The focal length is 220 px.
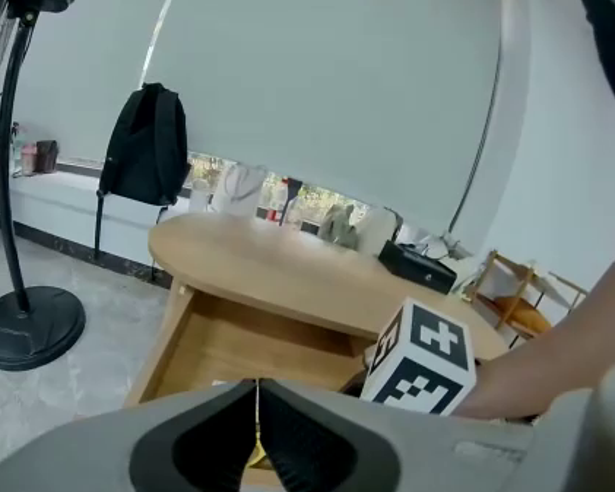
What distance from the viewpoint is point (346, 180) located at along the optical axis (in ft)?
3.52

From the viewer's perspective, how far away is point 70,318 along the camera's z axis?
45.9cm

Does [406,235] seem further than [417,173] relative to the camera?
Yes

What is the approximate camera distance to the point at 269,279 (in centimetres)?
37.1

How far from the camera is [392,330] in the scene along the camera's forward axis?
0.18 meters

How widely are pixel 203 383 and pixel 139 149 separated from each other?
907mm

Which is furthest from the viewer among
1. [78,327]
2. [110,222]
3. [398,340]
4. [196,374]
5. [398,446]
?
[110,222]

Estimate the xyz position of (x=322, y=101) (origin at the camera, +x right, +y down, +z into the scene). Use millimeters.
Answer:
(87, -661, 946)

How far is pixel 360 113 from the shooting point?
0.99 meters

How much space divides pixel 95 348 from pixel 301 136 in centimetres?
117.6

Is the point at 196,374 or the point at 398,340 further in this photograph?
the point at 196,374

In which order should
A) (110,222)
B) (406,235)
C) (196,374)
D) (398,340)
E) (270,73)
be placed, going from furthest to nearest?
(406,235), (270,73), (110,222), (196,374), (398,340)

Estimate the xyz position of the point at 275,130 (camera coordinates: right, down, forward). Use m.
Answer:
(-0.129, -0.527, 0.951)

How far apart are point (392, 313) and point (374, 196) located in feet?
2.66

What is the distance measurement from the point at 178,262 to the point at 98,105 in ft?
4.10

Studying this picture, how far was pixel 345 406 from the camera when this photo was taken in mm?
74

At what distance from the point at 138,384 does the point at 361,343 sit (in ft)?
1.32

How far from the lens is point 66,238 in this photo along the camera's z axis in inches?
28.67

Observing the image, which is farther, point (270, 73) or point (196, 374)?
point (270, 73)

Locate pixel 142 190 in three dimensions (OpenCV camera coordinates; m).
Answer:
(-0.654, -0.246, 0.734)

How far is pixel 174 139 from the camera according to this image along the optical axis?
690 mm

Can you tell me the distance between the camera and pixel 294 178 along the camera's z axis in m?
1.03

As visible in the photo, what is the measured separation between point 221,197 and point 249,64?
2.076 ft
